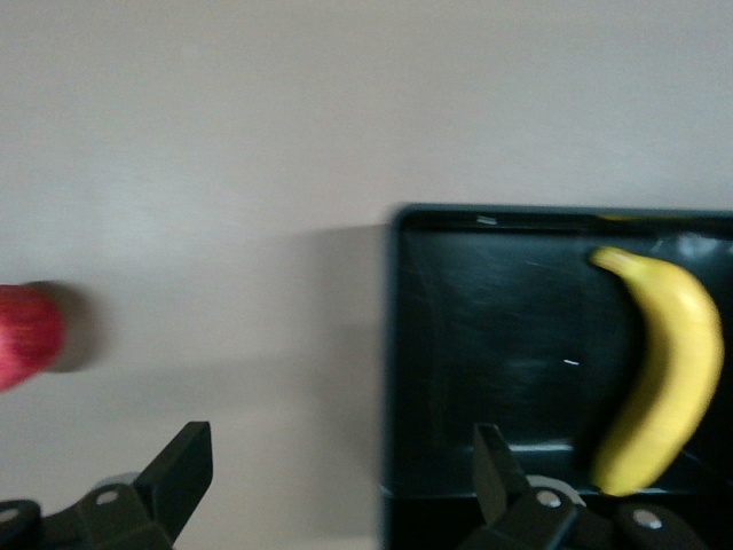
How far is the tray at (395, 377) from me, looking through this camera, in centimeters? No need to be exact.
Its depth is about 34 cm.
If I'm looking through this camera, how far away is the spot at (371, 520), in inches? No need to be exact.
I'd estimate 14 in.
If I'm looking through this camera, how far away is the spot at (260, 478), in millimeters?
Its depth is about 352 mm.
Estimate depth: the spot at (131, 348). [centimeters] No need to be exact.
Roughly 33 cm.
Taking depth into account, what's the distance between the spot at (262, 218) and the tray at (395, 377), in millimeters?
approx 157 mm
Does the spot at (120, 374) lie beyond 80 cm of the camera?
no
